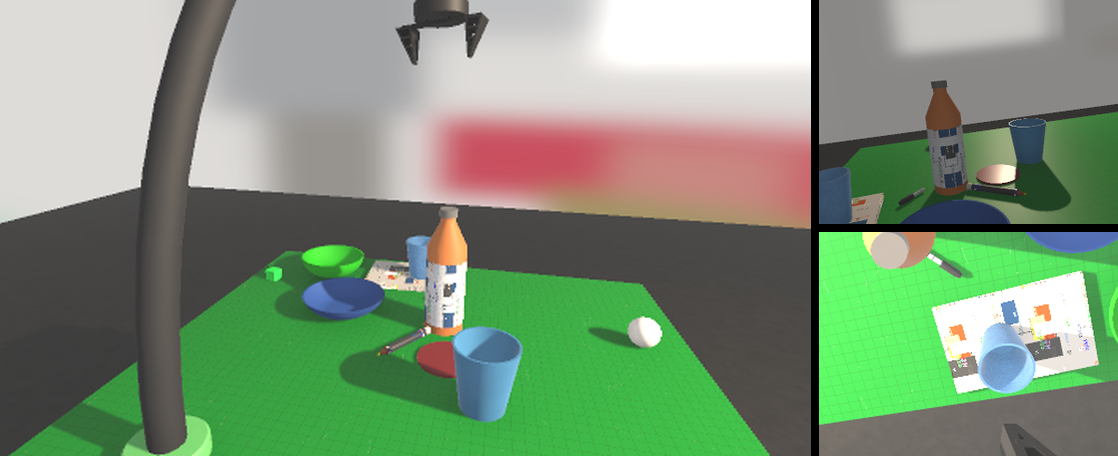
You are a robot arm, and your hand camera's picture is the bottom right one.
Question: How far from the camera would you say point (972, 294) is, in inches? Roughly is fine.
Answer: 24 inches

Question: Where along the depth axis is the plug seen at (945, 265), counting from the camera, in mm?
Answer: 572 millimeters

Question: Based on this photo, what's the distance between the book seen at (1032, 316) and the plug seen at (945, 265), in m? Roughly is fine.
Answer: 0.13 meters

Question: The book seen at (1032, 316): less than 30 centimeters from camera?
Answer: no

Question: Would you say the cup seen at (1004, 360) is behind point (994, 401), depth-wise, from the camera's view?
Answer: no

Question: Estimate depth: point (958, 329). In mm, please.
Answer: 611 millimeters

